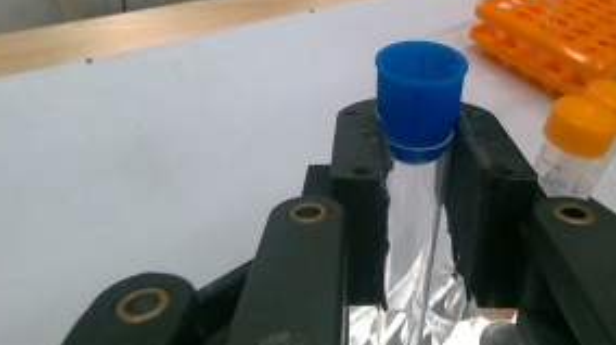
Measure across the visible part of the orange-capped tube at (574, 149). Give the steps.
Real size: about 1.7 cm
Opposite edges: (546, 136), (599, 160)
Size in the image = sqrt((599 - 546)^2 + (160 - 136)^2) = 58 px
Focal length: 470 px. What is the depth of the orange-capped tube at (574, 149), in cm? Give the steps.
Distance from the camera = focal length * real size / size in the image = 470 * 1.7 / 58 = 13.8 cm
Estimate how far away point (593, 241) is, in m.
0.066
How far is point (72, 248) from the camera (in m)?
0.227
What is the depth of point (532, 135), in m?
0.349
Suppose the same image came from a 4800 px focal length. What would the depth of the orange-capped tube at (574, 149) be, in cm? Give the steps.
Distance from the camera = focal length * real size / size in the image = 4800 * 1.7 / 58 = 140.7 cm
